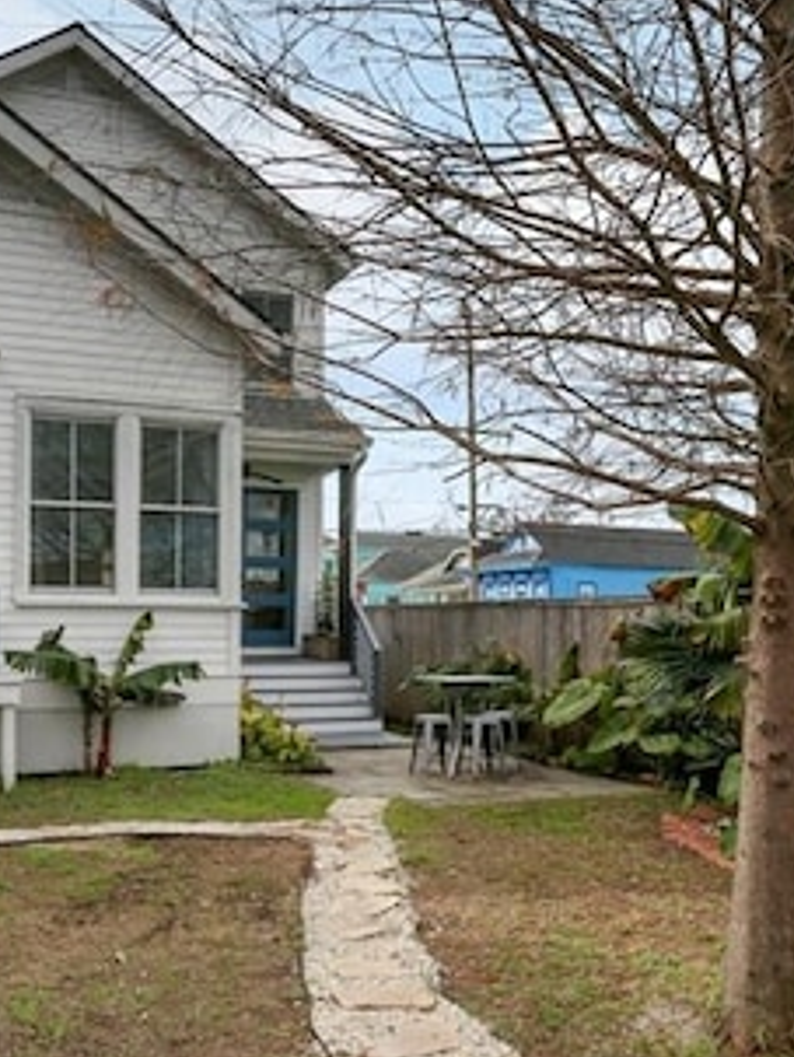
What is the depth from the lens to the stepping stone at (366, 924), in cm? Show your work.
Edges: (320, 922), (403, 931)
Actual size across the line of sight ≈ 43.3 cm
Apparent size = √((403 − 320)² + (931 − 922)²) = 83 px
Focal length ≈ 1130 px
Depth = focal length × actual size ÷ apparent size = 1130 × 43.3 ÷ 83 = 589.5 cm
